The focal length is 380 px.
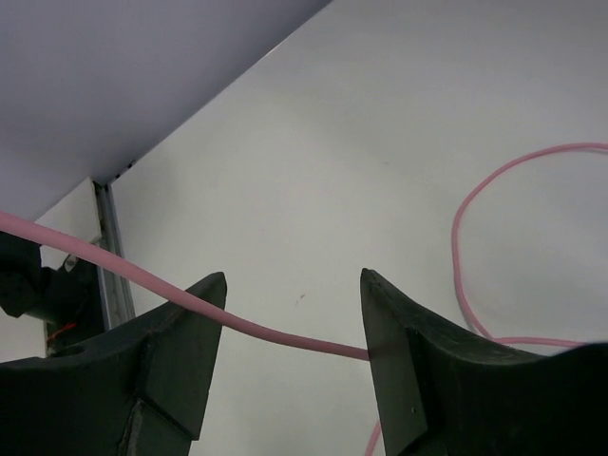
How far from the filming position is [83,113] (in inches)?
24.74

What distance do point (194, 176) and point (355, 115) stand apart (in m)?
0.25

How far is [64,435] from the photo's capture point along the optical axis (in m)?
0.06

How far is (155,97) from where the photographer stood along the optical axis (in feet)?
2.17

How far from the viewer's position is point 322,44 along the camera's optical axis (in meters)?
0.57

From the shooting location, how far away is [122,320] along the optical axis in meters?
0.46

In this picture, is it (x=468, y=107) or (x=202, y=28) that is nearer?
(x=468, y=107)

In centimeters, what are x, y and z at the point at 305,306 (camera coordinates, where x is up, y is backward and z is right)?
(-7.1, -35.3, 0.0)

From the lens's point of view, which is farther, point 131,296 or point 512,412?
point 131,296

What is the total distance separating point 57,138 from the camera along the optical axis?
0.64m

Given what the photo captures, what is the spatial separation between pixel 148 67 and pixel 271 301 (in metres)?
0.49

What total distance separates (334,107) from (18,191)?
0.58m

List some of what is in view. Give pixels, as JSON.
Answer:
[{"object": "cable", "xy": [276, 332]}]

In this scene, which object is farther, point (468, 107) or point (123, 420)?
point (468, 107)

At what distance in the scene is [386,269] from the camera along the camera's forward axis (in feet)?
1.10

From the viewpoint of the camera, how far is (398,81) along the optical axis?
0.45 metres

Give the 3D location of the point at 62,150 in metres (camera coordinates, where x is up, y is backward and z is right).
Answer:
(0.140, -0.650, -0.426)

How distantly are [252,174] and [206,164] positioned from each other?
0.317 feet
